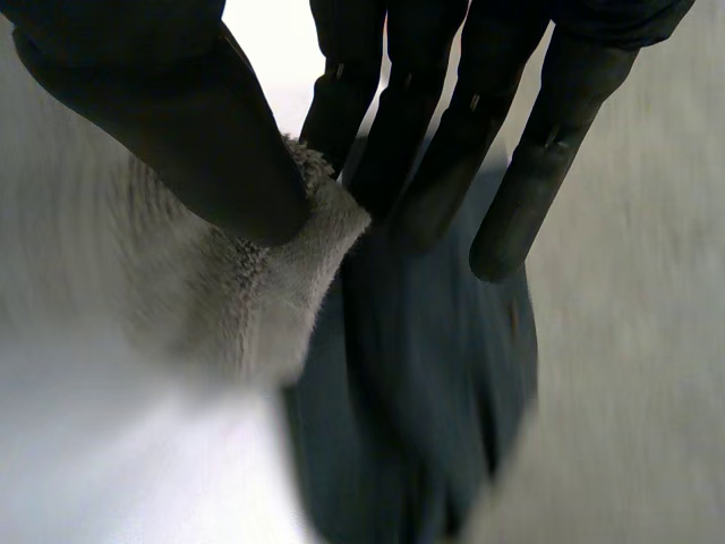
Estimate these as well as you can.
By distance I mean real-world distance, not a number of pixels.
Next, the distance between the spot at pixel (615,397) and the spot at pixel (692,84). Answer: 43.4 cm
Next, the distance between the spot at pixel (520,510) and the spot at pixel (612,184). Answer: 60.0 cm
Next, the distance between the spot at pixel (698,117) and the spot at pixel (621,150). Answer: 8.2 cm
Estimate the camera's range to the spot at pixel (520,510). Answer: 80.7 cm
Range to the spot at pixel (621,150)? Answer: 55.1 cm
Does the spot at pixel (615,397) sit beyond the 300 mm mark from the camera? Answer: yes
